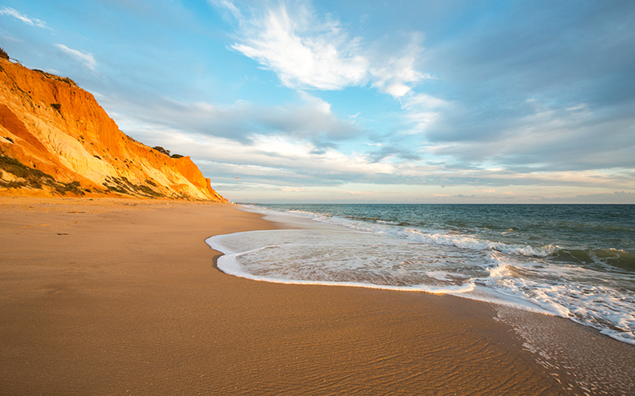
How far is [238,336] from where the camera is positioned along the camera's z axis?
2.28 meters

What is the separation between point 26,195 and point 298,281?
720 inches

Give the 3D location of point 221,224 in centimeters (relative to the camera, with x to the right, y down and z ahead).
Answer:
(-474, 135, 1278)

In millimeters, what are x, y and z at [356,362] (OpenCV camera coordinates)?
(306, 1279, 1990)

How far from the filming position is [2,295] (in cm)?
275

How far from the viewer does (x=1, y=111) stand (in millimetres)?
18662

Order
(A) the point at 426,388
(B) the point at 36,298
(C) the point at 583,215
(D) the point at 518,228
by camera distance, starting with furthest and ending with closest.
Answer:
1. (C) the point at 583,215
2. (D) the point at 518,228
3. (B) the point at 36,298
4. (A) the point at 426,388

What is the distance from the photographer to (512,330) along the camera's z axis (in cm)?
280

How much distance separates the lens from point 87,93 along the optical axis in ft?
101

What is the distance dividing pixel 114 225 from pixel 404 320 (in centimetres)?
928

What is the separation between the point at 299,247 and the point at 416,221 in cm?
1775

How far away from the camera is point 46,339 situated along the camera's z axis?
2.02 metres

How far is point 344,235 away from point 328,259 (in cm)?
528

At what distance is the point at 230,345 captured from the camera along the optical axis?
6.97ft

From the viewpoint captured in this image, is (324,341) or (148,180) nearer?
(324,341)

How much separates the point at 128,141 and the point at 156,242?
133ft

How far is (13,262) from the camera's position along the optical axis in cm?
382

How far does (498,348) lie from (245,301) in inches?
105

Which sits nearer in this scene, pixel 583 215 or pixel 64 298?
pixel 64 298

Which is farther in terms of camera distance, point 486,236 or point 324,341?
point 486,236

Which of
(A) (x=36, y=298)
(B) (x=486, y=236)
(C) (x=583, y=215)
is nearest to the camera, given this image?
(A) (x=36, y=298)

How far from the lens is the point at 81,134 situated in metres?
27.8

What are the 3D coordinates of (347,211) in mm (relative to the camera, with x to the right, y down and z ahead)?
(7396, 3366, 63689)
